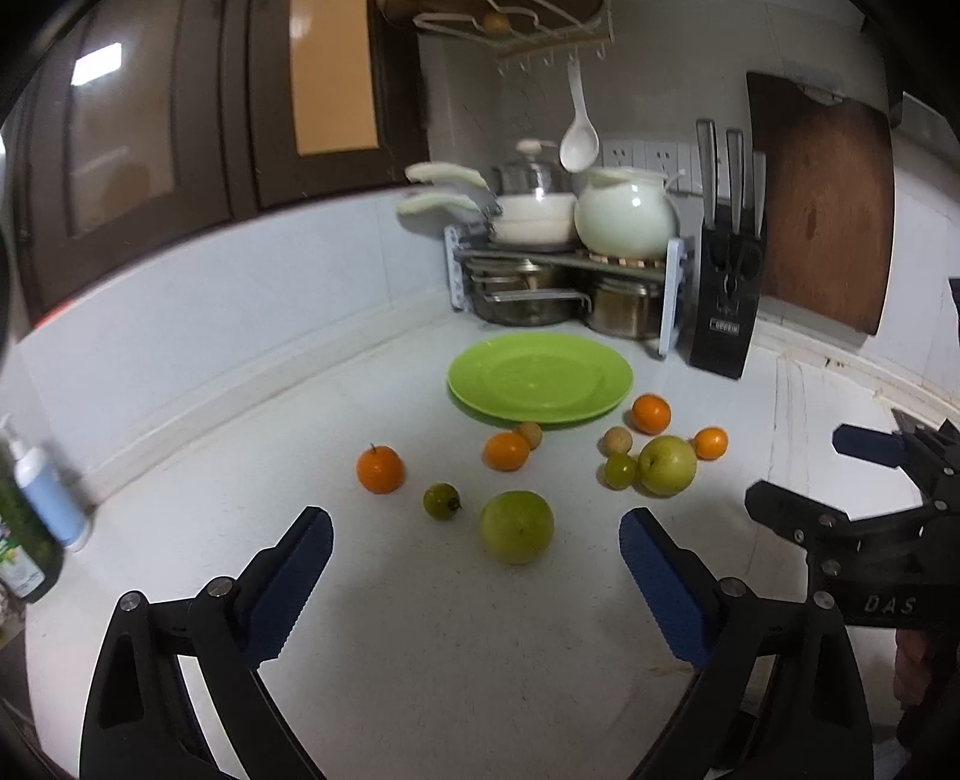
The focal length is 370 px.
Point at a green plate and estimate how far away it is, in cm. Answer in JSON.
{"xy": [521, 377], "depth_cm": 45.2}
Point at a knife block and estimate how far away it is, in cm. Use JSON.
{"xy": [731, 261], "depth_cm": 33.9}
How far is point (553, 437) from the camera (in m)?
0.353
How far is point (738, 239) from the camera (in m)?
0.315
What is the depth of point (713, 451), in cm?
28.8
